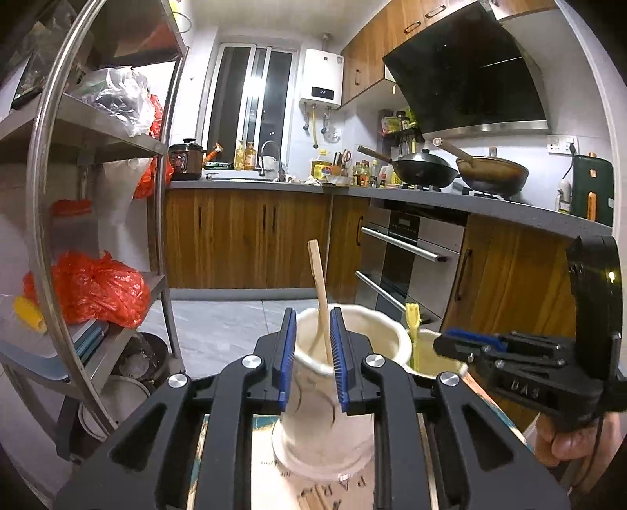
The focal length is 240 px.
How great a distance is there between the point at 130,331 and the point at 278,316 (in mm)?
1074

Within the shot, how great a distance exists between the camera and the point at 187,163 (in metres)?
1.347

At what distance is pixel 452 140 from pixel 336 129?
108.7 centimetres

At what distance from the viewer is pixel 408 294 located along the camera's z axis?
2.673ft

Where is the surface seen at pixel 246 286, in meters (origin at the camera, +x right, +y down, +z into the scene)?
(-0.427, 0.194, 1.566)

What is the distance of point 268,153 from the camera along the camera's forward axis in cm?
189.0

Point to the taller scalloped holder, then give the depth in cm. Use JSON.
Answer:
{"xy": [380, 328], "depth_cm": 17.2}

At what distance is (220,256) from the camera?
146.4cm

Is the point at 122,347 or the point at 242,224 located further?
the point at 242,224

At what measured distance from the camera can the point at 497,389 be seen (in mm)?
91

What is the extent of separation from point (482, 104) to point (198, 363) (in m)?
1.822

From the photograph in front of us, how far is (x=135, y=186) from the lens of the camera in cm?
68.9

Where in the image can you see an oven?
(412, 255)

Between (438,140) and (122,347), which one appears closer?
(122,347)

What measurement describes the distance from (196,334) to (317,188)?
1.120 meters

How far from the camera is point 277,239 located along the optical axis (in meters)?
1.535

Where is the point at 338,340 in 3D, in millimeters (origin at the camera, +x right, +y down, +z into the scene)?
(11, 34, 93)

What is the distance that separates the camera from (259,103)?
1.850 meters

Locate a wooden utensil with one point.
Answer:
[322,298]

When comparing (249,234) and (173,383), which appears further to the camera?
(249,234)
